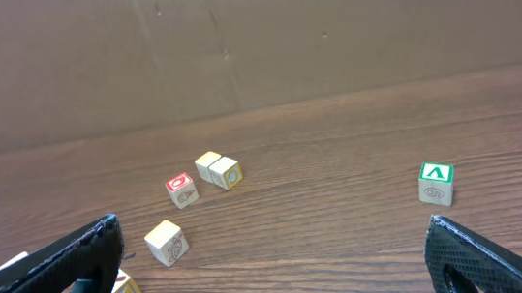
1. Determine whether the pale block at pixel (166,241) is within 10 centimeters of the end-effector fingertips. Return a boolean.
false
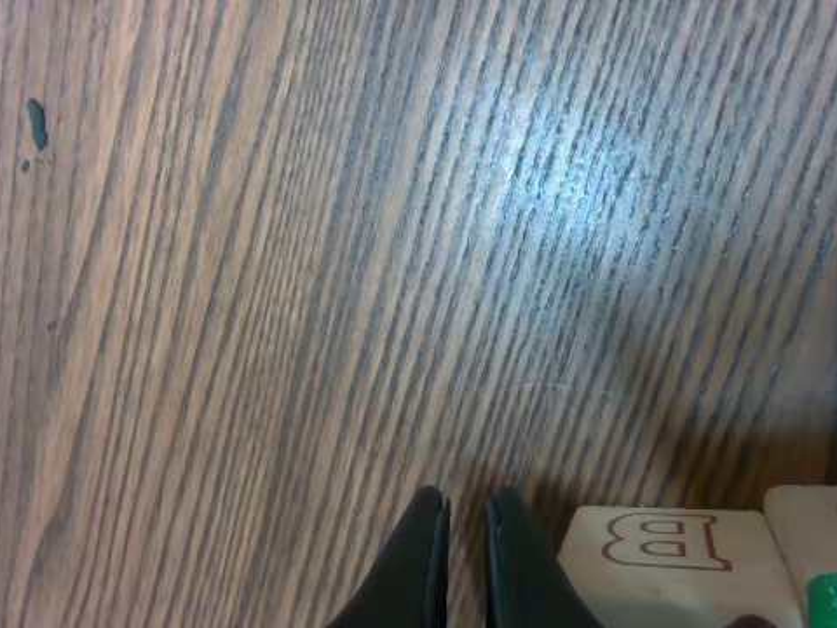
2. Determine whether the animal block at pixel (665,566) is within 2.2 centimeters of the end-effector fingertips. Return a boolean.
false
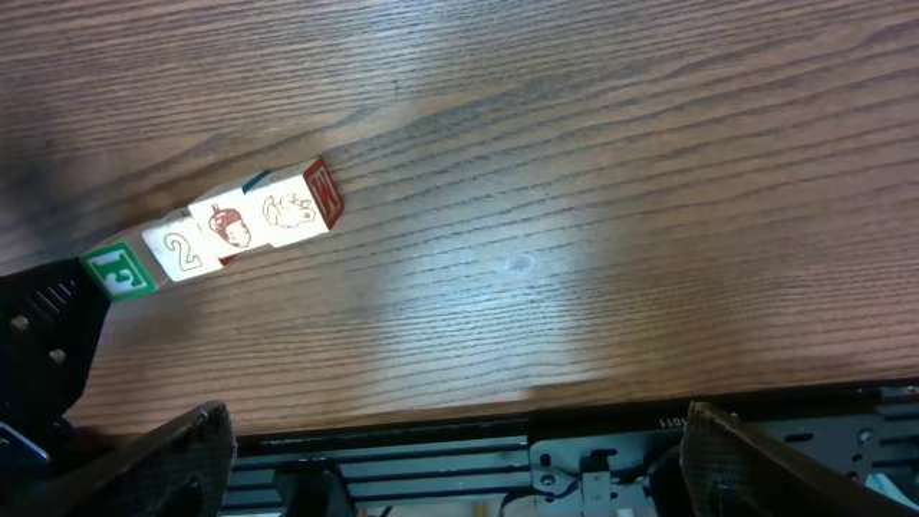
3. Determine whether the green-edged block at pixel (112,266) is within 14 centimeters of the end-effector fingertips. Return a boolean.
false
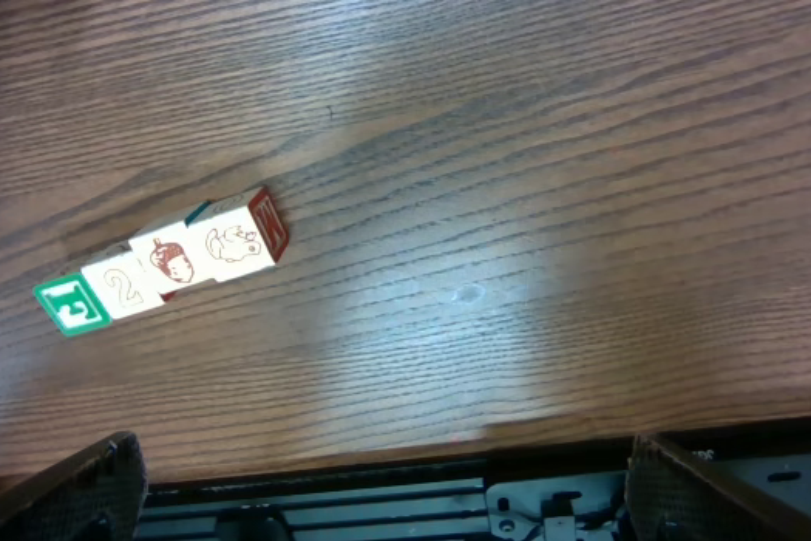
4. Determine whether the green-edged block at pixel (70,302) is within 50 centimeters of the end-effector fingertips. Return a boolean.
true
